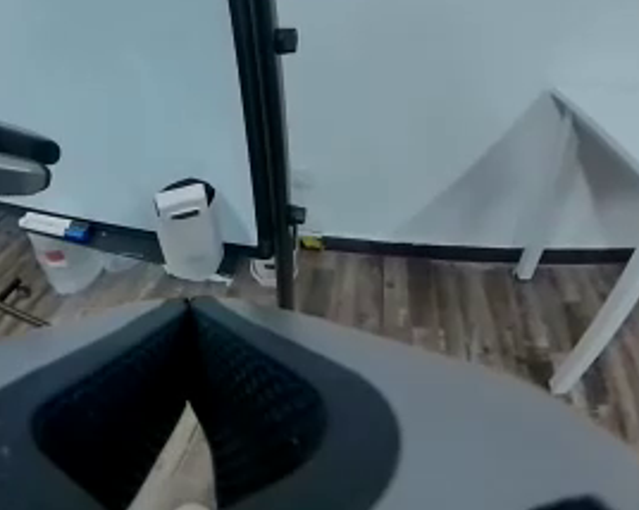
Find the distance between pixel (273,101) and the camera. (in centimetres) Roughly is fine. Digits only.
32

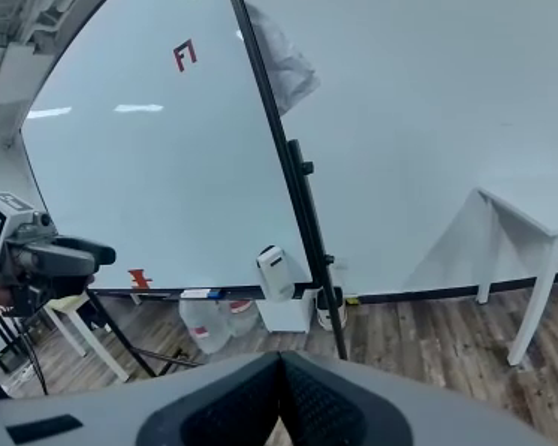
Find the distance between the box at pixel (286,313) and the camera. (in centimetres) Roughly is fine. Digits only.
142

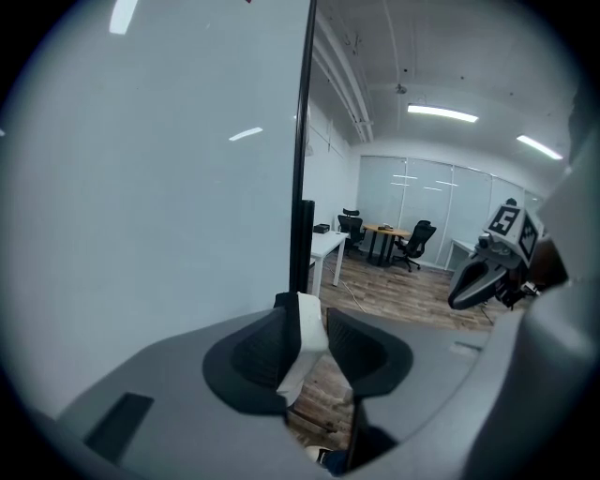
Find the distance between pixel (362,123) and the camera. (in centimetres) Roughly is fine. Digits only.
221

